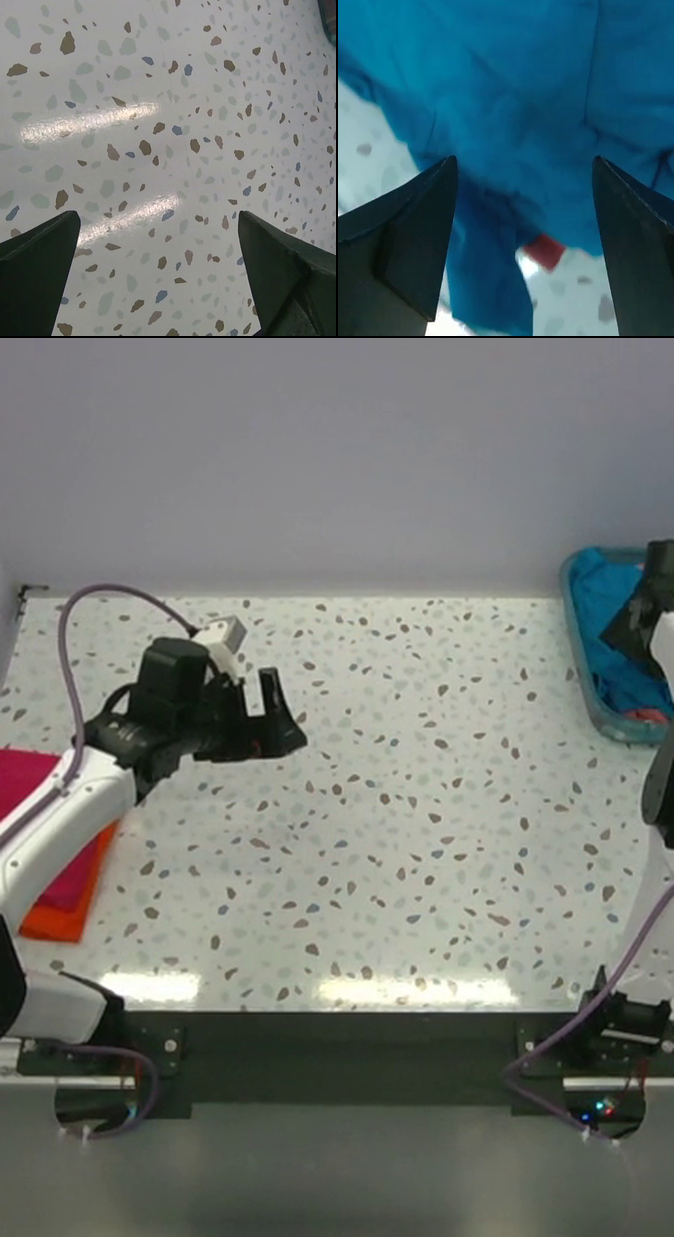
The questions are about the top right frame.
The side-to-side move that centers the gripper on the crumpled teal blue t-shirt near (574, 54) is one inch to the right.
